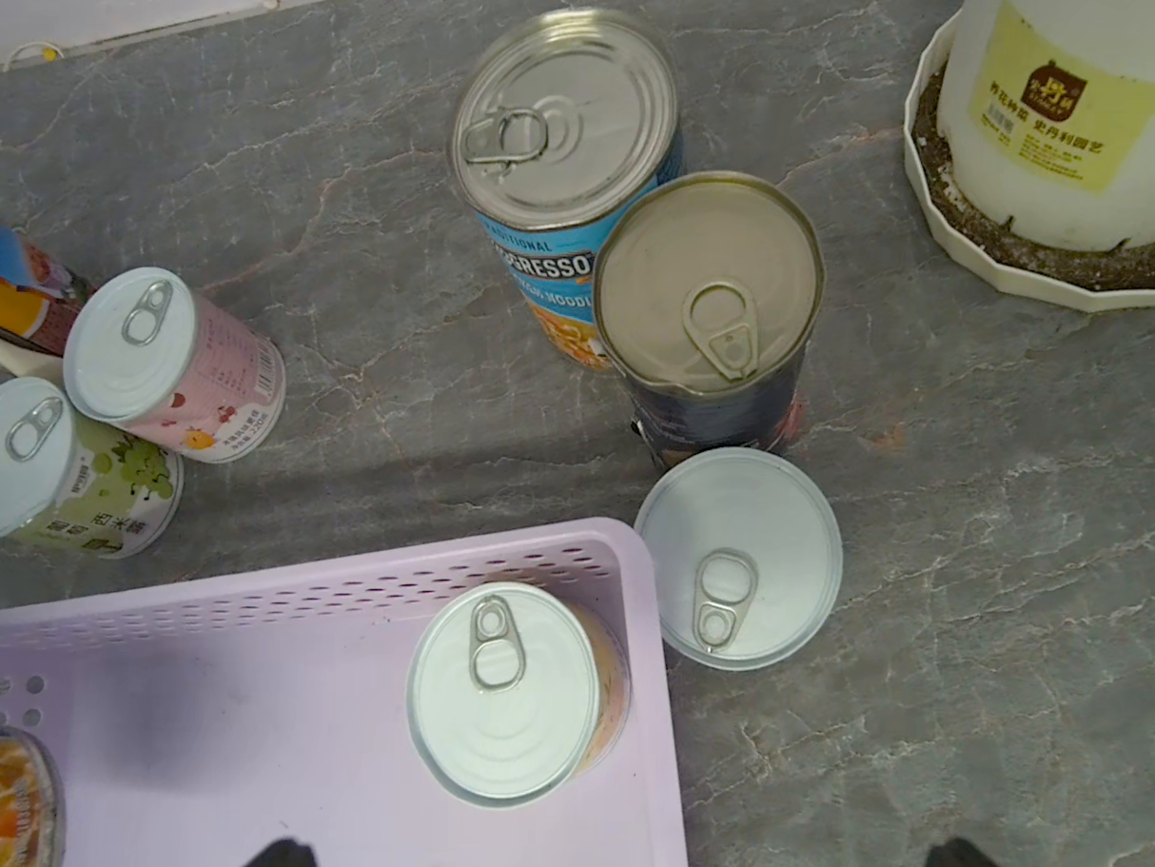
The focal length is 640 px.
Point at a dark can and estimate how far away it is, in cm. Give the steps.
Location: (713, 261)
Opposite edges: (600, 331), (821, 300)
Size in pixels = √((821 − 600)² + (331 − 300)²) = 223 px
Physical size ≈ 7.0 cm
Depth = focal length × physical size ÷ size in pixels = 640 × 7.0 ÷ 223 = 20.1 cm
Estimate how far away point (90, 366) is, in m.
0.308
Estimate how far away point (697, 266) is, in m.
0.207
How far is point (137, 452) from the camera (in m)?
0.331
